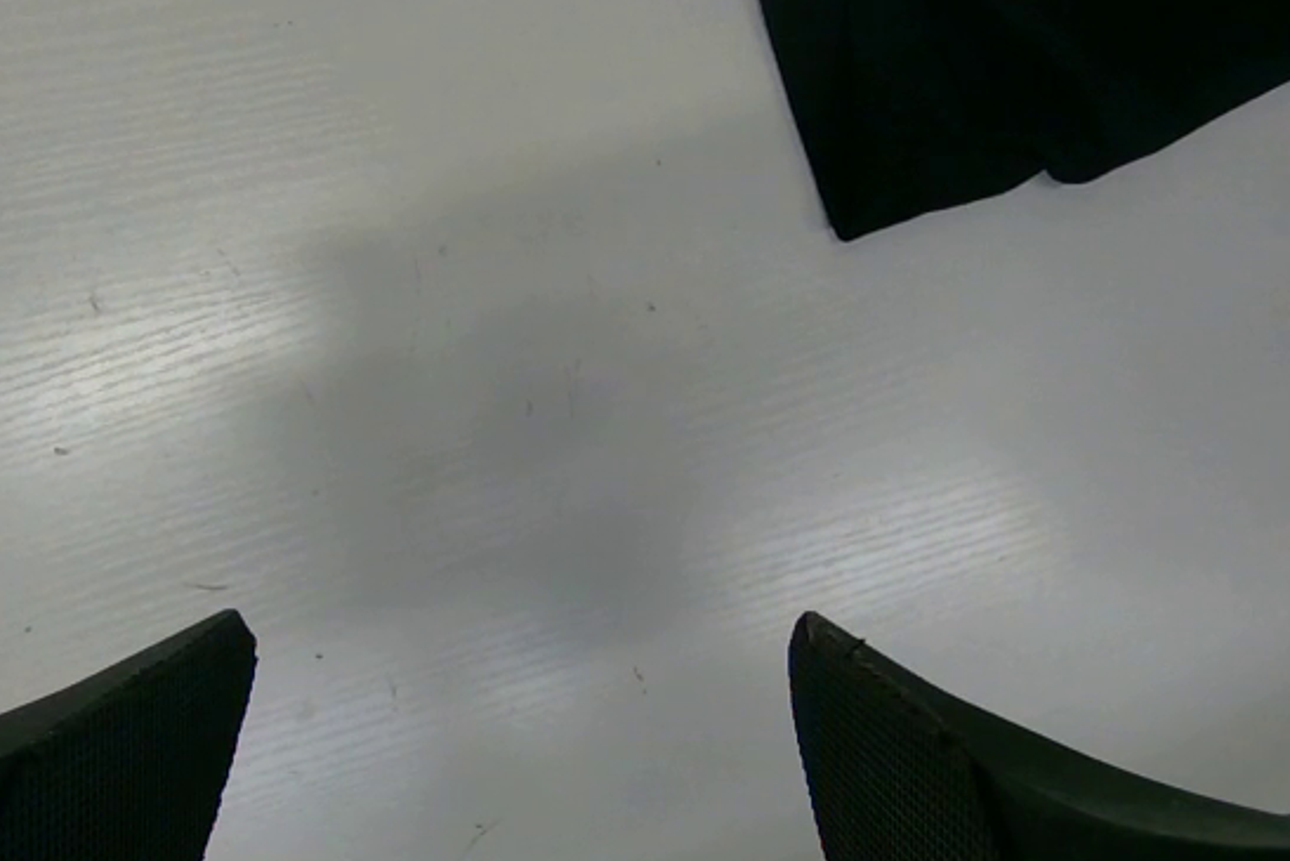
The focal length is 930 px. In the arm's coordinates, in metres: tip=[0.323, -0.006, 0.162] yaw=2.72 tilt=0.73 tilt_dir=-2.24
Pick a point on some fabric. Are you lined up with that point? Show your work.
Fabric: pixel (946, 71)
Spot straight below the gripper: (436, 491)
Error right in the image ≈ 0.163 m
Error up in the image ≈ 0.132 m
Image right, in the arm's axes = (cos(yaw), sin(yaw)) = (cos(2.72), sin(2.72)) = (-0.912, 0.409)
Image up, in the arm's axes = (-sin(yaw), cos(yaw)) = (-0.409, -0.912)
Move = error right · image right + error up · image up = 0.163 · (-0.912, 0.409) + 0.132 · (-0.409, -0.912) = (-0.203, -0.054) m
Goal = tip + move = (0.323, -0.006) + (-0.203, -0.054) = (0.120, -0.060) m
Distance to move = √((-0.203)² + (-0.054)²) = 0.210 m
Lined up (within 0.02 m)? 0.210 ≥ 0.02, so no
